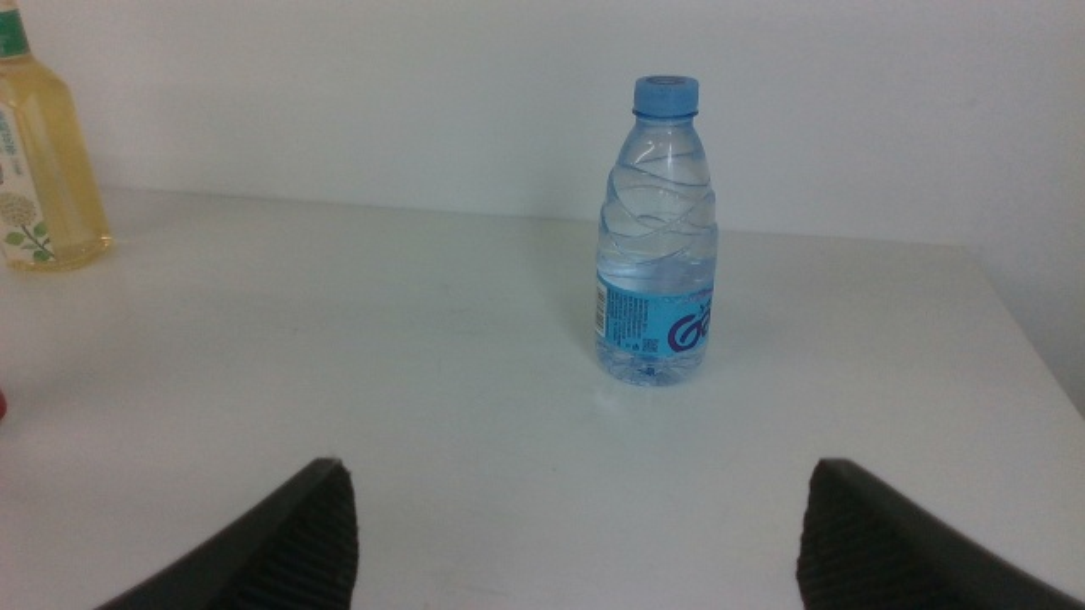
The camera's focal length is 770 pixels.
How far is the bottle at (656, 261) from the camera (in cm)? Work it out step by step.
Actual size ≈ 16.5 cm
Opposite edges: (653, 385), (661, 77)
Size in the image = √((661 − 653)² + (385 − 77)²) = 308 px
Depth = focal length × actual size / size in the image = 770 × 16.5 / 308 = 41.2 cm
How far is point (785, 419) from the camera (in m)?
0.409
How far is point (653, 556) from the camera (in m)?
0.326
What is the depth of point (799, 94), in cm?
56.9
